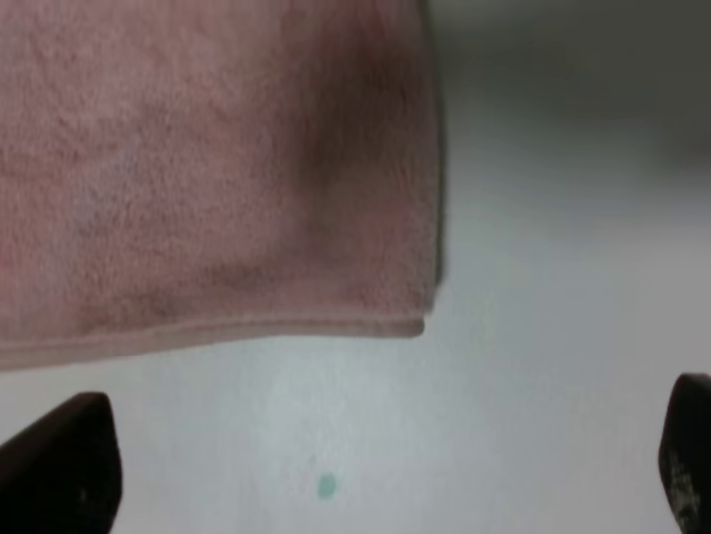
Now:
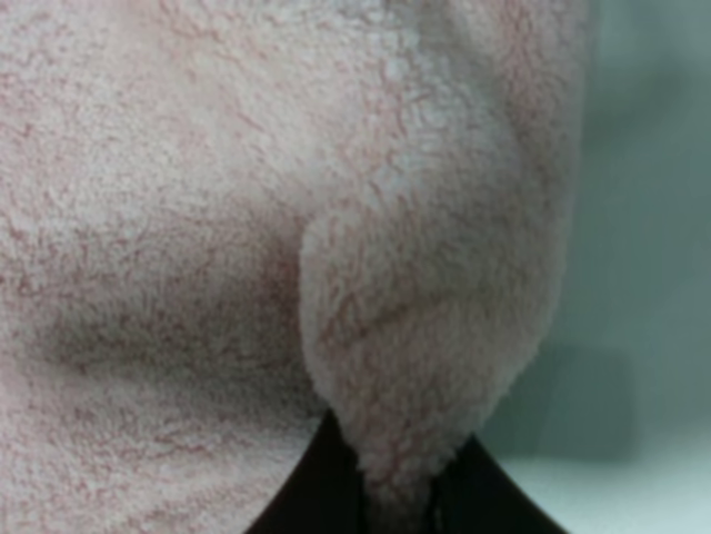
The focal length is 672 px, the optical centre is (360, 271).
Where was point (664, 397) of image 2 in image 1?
[524, 174]
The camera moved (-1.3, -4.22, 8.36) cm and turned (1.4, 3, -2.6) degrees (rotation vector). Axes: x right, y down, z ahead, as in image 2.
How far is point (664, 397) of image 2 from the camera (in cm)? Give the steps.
Same point in image 1: (524, 174)
Lens distortion: small
Corrected for the turn = (524, 174) rotated by (-1.4, -3, 2.6) degrees = (491, 198)
Parallax in y = 198 - 397 = -199 px
Pixels from centre = 198 - 271 = -73 px
Depth = (focal length * move down - pixels from centre * move ahead) / parallax = (672 * (-4.22) - (-73) * 8.36) / (-199) = (-2835.84 - (-610.28)) / (-199) = -2225.56 / (-199) = 11.2 cm
